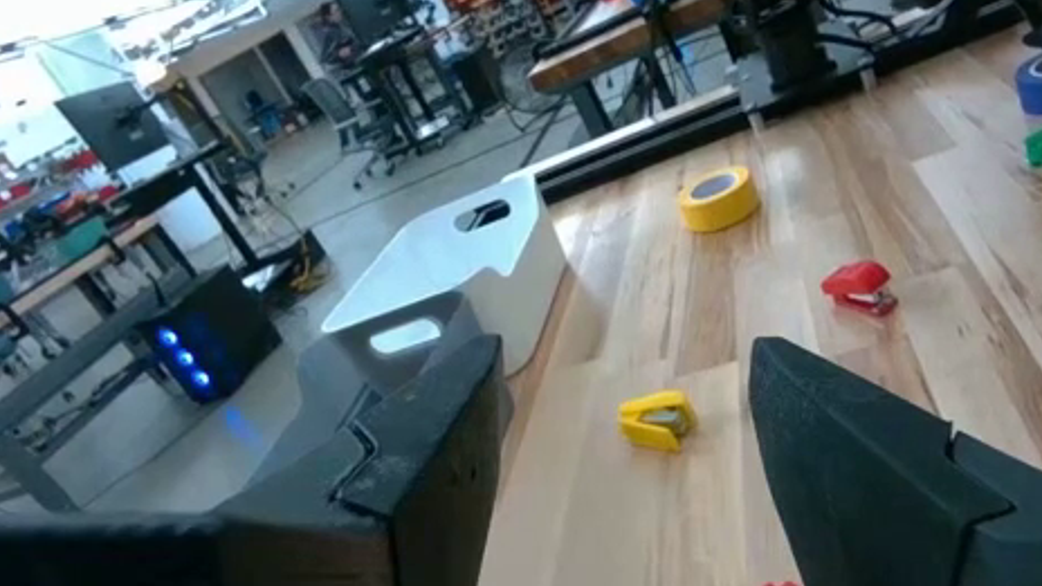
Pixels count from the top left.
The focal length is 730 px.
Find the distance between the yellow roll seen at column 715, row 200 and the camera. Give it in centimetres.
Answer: 56.2 centimetres
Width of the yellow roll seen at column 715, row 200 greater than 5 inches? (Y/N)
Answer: N
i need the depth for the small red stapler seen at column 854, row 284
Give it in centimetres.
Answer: 40.2 centimetres
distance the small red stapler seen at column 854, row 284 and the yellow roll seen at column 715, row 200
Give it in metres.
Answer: 0.177 metres
